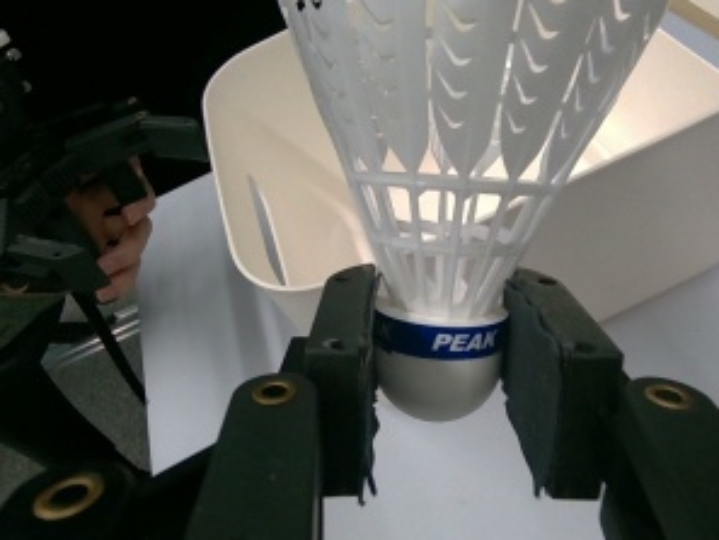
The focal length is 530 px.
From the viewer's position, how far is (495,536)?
0.26 meters

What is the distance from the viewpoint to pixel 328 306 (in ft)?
0.28

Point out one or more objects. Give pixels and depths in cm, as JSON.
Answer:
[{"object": "shuttlecock", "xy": [456, 161], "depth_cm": 6.4}]

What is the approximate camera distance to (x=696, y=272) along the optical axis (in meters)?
0.28

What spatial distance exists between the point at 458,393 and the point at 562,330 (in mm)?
22

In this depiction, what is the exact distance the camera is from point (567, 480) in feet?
0.24

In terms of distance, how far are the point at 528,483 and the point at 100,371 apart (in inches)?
49.87

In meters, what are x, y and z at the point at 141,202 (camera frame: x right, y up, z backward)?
(-0.138, 0.043, -0.341)

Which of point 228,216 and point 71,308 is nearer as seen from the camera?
point 228,216

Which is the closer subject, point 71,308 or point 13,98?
point 13,98

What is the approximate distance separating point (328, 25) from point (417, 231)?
28 mm

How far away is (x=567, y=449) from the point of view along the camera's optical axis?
0.234 feet

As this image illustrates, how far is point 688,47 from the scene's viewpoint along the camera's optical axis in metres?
0.39

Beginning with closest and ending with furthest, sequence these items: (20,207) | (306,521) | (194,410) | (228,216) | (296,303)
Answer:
(306,521), (296,303), (228,216), (20,207), (194,410)

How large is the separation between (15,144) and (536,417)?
312 mm

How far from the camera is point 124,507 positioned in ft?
0.18

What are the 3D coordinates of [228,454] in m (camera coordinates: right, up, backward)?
(-0.014, -0.020, -0.057)

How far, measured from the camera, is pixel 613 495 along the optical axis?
0.07 meters
